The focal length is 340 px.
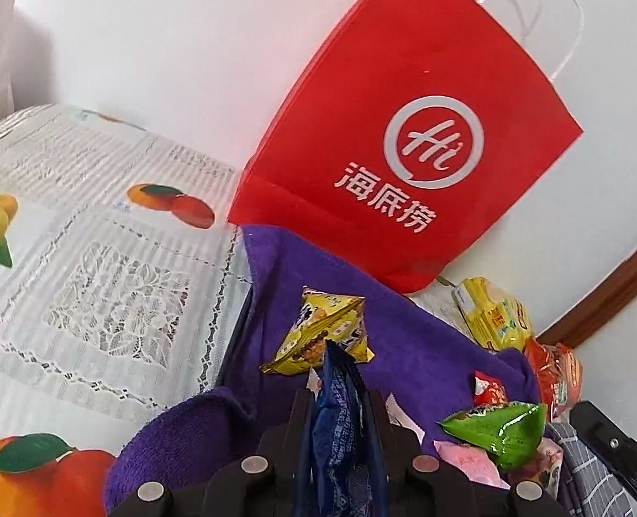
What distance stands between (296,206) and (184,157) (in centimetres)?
15.0

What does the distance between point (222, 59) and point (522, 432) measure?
0.44 meters

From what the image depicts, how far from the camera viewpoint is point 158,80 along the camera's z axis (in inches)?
12.02

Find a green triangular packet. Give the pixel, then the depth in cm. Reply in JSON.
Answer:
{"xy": [504, 430], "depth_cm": 20.6}

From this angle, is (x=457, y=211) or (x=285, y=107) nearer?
(x=285, y=107)

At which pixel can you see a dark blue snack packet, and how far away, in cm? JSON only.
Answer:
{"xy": [343, 443], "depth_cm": 9.0}

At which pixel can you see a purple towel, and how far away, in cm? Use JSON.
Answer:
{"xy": [415, 355], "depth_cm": 28.5}

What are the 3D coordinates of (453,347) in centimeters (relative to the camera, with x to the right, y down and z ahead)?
(12.8, 8.2, 29.6)

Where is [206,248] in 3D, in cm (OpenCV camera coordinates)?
(-8.5, -0.9, 25.1)

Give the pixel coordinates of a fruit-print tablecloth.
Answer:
[40, 272]

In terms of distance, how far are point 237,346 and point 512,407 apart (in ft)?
0.69

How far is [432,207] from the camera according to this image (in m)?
0.29

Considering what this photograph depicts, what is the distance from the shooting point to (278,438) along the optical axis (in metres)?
0.08

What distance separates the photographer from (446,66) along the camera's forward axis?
0.21 m

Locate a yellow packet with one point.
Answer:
(321, 333)

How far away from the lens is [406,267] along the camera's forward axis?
0.34m

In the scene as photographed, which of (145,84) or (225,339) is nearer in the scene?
(225,339)

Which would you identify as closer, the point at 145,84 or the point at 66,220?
the point at 66,220

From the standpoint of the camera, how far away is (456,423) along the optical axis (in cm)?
22.3

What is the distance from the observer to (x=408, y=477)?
63 millimetres

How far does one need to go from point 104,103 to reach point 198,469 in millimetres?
393

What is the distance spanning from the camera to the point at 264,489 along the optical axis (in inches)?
2.49

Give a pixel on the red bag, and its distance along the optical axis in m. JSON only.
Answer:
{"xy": [415, 145], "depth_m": 0.253}
